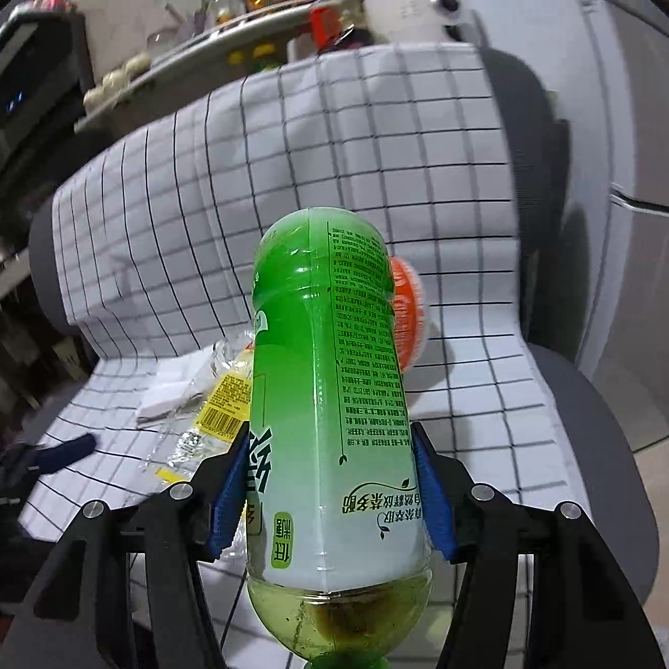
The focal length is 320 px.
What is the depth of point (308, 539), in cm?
7.2
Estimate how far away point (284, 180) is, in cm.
30.5
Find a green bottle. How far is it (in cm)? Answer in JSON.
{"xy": [337, 544], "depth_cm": 7.1}
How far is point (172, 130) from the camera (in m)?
0.290
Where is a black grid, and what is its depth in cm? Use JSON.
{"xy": [391, 136], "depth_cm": 26.7}
